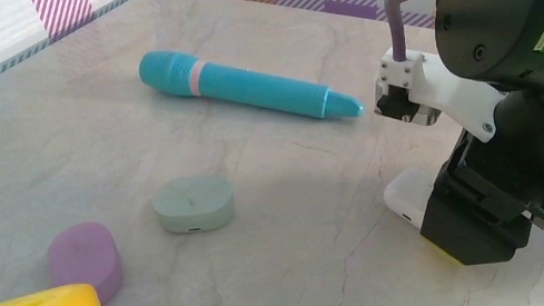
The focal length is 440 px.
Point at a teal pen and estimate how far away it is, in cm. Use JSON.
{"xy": [247, 86], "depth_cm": 43.7}
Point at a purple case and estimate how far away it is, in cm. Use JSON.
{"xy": [83, 257], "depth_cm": 28.4}
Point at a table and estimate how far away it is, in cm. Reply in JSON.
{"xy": [304, 244], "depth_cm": 32.4}
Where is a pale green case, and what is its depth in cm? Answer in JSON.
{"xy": [194, 204], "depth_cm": 32.0}
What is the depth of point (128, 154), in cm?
40.1
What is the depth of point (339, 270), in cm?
30.6
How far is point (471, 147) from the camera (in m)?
0.243
